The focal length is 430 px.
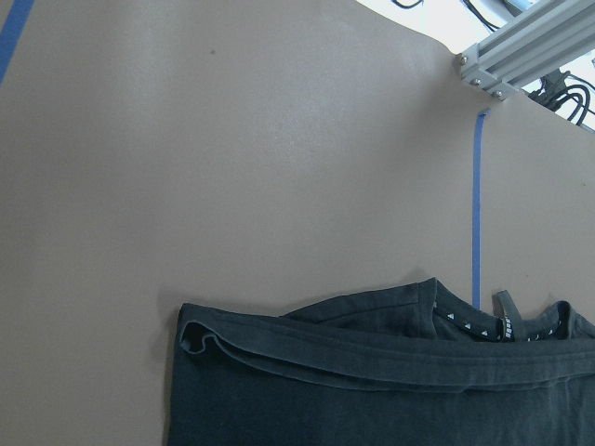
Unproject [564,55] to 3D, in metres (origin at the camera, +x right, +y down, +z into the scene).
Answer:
(0.245, -0.157, 0.395)

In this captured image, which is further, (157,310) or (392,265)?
(392,265)

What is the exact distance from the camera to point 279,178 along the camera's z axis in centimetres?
32.6

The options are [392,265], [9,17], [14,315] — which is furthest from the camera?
[392,265]

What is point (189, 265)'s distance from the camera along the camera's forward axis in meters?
0.283

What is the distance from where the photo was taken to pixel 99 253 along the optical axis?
259 mm

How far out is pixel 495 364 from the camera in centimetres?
37.6

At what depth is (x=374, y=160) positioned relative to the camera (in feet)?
1.222

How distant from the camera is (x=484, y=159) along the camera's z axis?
1.442 ft

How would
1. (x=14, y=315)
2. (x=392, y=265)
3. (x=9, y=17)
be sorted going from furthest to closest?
(x=392, y=265), (x=9, y=17), (x=14, y=315)

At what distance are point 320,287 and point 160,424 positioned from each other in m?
0.139

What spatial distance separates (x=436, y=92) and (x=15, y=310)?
39.1 cm

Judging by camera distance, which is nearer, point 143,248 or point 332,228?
point 143,248

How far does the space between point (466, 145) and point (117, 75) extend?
12.67 inches

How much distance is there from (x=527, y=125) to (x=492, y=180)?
0.336 feet

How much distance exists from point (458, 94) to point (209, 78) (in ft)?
0.857

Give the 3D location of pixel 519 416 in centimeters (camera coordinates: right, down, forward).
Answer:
(19.7, 17.0, 38.3)

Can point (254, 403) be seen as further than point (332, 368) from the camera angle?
No

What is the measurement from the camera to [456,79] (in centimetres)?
44.2

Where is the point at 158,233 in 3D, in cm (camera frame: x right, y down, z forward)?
(-8.9, 0.5, 27.8)

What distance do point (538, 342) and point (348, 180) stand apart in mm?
247

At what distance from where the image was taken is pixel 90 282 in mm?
254

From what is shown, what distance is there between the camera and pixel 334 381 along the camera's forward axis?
0.303 meters
